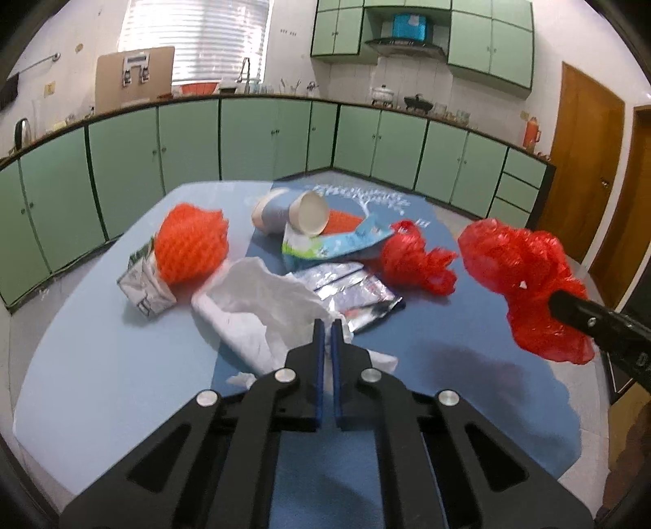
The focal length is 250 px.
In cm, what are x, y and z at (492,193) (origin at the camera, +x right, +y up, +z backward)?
(141.6, 64.0, -174.2)

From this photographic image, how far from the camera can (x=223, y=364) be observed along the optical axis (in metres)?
0.165

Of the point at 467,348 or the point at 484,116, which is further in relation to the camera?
the point at 484,116

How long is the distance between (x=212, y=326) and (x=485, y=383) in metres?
0.230

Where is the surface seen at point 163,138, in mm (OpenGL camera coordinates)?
(-956, 748, -1080)

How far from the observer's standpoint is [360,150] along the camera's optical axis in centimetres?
232.7

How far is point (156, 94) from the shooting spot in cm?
100.2

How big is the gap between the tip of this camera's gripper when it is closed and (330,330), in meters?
0.011

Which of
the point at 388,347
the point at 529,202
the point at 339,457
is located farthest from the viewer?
the point at 529,202

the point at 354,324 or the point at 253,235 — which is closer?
the point at 354,324

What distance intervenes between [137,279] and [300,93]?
2.925 m

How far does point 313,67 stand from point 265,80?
779mm

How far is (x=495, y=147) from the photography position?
154.7cm

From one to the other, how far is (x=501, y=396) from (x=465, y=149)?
2177 millimetres

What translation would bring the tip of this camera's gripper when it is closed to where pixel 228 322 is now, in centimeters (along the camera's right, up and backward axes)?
(-7.1, -0.5, -3.8)

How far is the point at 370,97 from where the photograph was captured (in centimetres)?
242.8

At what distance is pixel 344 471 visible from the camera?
11.3cm

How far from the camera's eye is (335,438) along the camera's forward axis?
131mm

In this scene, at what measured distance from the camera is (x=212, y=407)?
0.061 meters

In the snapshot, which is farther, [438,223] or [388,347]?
[438,223]

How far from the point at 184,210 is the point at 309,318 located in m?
0.190

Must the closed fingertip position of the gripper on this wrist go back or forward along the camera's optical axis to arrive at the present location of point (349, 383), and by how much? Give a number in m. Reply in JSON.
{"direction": "back", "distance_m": 0.051}

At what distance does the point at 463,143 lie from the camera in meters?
1.705

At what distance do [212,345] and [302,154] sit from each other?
225.3 centimetres

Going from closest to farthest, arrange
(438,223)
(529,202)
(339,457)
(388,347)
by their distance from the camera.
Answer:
(339,457)
(388,347)
(438,223)
(529,202)

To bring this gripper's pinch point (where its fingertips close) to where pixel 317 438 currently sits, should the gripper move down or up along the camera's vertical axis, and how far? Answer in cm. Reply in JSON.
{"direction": "down", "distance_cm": 7.2}

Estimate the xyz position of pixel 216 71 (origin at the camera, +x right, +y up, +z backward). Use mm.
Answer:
(-957, 1679, -1485)
